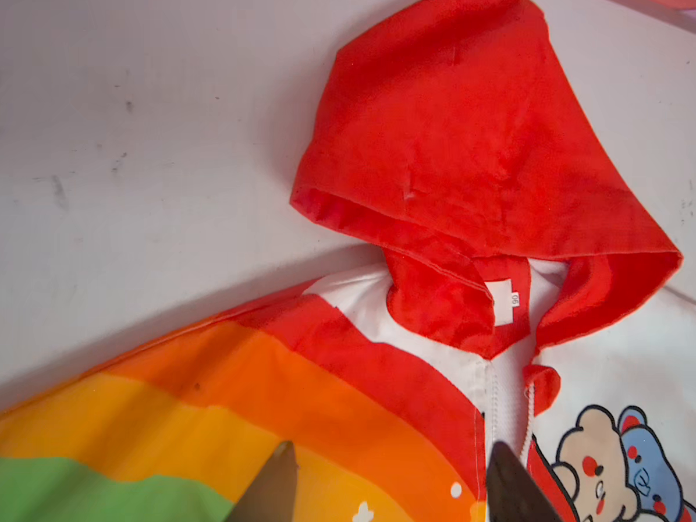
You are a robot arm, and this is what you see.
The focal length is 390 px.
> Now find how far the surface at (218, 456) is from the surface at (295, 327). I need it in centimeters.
7.0
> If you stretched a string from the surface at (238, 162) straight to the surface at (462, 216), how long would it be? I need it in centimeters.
13.9
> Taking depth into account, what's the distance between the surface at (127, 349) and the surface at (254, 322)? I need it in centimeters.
6.2
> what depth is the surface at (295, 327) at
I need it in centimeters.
21.9
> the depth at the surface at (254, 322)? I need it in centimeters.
21.5
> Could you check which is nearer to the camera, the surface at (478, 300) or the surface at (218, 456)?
surface at (218, 456)
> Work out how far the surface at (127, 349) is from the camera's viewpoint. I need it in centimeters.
21.0
